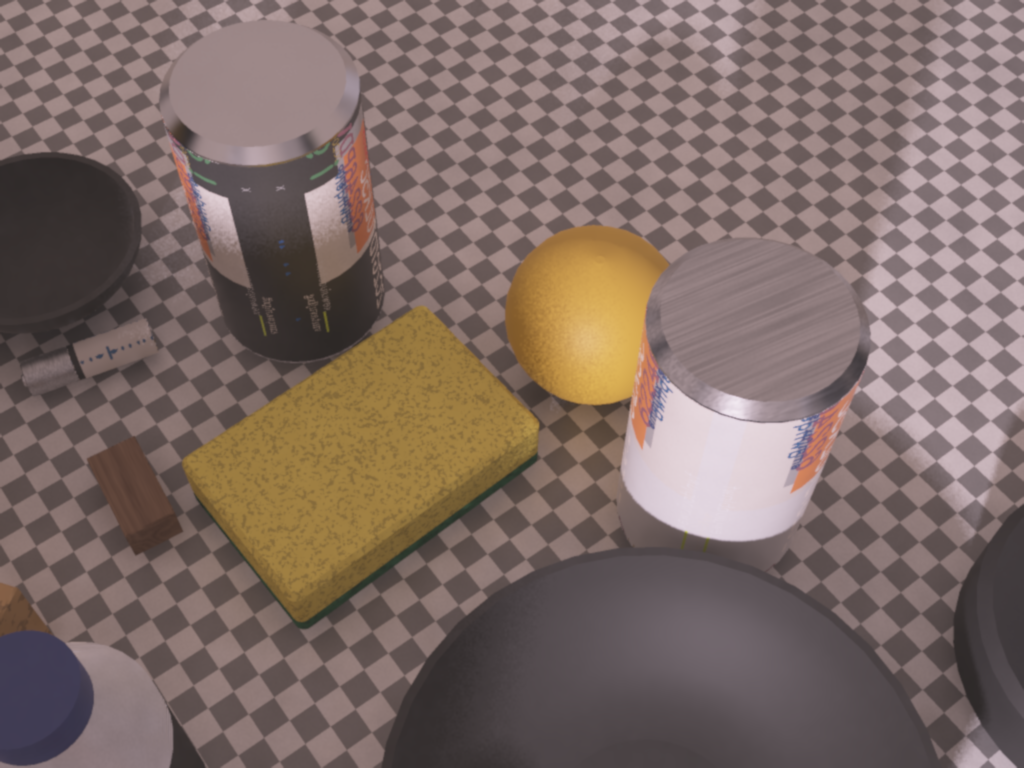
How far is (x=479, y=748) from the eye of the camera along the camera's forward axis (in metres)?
0.426

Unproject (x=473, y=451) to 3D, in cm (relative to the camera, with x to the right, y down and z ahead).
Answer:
(-1.4, 2.4, 47.0)

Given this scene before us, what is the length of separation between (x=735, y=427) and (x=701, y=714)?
0.118 meters

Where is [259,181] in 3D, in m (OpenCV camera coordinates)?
(-0.081, -0.065, 0.428)

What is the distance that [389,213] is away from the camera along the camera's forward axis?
564 mm

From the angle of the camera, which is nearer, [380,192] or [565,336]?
[565,336]

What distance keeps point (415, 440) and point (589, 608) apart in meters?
0.087

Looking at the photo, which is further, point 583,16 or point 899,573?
point 583,16

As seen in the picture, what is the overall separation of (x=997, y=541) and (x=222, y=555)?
0.884 ft

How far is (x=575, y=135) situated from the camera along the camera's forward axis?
0.589 metres

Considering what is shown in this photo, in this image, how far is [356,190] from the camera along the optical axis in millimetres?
460

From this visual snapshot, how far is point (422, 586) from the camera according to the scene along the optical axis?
0.472 meters

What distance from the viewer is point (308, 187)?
0.437 m

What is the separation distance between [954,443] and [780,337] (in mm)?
157

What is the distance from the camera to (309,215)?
448mm

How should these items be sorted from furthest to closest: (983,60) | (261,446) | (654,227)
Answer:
(983,60)
(654,227)
(261,446)

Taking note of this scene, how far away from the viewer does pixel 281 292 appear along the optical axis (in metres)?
0.479
